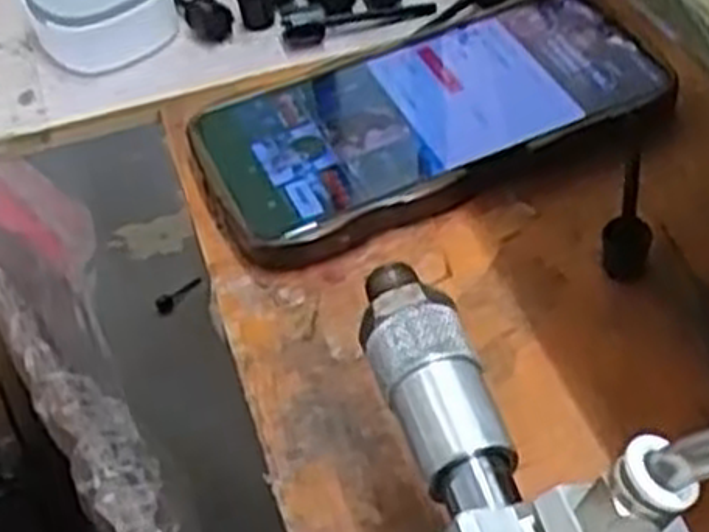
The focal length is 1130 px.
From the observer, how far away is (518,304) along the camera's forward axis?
0.352 m

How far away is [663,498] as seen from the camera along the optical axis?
18.8 centimetres

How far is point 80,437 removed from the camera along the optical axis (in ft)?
2.166

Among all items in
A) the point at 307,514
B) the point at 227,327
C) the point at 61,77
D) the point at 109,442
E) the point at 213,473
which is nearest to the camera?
the point at 307,514

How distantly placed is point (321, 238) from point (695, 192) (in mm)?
126

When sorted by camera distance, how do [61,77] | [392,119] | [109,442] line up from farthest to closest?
[109,442] → [61,77] → [392,119]

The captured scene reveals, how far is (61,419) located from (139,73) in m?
0.285

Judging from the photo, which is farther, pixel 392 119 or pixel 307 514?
pixel 392 119

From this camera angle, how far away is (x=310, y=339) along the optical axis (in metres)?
0.356

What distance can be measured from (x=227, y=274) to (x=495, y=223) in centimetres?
9.0

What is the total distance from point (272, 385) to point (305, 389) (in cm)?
1.0

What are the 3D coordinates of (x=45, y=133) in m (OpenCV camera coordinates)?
(-0.117, -0.050, 0.440)

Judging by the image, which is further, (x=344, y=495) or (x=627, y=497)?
(x=344, y=495)

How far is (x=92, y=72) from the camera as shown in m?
0.455

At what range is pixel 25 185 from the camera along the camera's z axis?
1026 mm

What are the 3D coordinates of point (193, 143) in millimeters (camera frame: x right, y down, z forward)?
(-57, -43, 406)

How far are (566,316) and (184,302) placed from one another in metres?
0.973

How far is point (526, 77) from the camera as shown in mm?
409

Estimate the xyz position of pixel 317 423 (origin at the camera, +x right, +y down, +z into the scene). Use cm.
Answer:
(-1.1, 4.6, 33.4)

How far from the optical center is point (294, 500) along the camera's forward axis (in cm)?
31.8

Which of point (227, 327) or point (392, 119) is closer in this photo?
point (227, 327)

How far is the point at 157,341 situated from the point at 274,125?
0.888 metres

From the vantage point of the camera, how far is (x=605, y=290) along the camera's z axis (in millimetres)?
358
